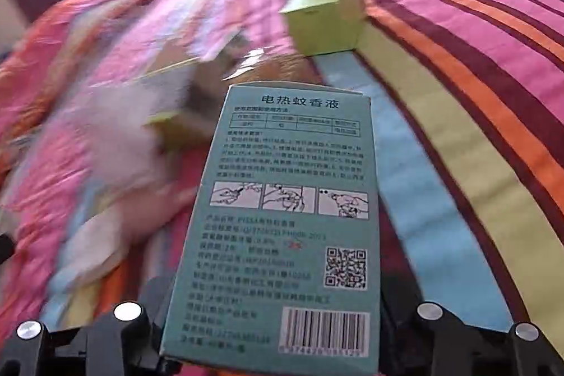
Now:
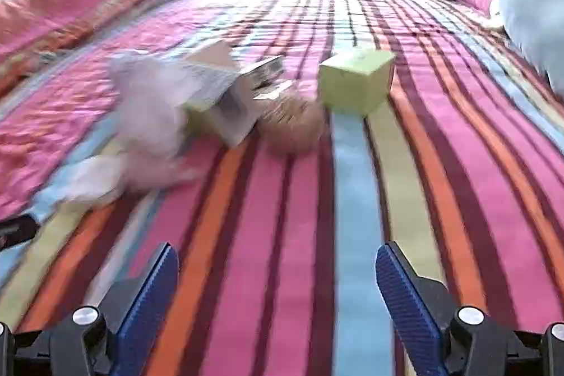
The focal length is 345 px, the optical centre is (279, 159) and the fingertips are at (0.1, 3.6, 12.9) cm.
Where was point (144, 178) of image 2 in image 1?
[143, 220]
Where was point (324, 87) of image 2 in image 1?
[297, 37]
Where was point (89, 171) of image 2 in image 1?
[89, 237]
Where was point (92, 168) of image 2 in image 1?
[90, 233]
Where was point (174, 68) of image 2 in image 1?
[127, 88]
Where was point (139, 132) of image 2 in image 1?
[118, 170]
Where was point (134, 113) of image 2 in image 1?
[106, 152]
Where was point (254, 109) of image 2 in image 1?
[228, 91]
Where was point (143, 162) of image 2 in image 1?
[135, 202]
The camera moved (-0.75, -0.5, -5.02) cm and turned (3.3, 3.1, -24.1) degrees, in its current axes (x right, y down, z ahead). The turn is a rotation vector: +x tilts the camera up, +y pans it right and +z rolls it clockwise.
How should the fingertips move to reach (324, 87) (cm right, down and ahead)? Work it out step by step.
In image 1: (297, 37)
Lens distortion: too large to triangulate
Depth ~ 35.2 cm
Right of the camera ~ 4.8 cm
Down from the camera ~ -7.5 cm
Offset = (right, down, depth) - fingertips = (4.8, -7.5, 35.2) - (0.1, 3.6, 12.9) = (4.7, -11.1, 22.3) cm
Is that point where the fingertips would close? no
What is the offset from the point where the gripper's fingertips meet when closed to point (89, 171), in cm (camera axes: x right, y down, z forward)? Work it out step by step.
In image 1: (89, 237)
Lens distortion: too large to triangulate
Depth ~ 27.9 cm
Right of the camera ~ -17.1 cm
Down from the camera ~ 1.1 cm
Offset = (right, down, depth) - fingertips = (-17.1, 1.1, 27.9) - (0.1, 3.6, 12.9) = (-17.2, -2.5, 15.0) cm
Is that point where the fingertips would close? no
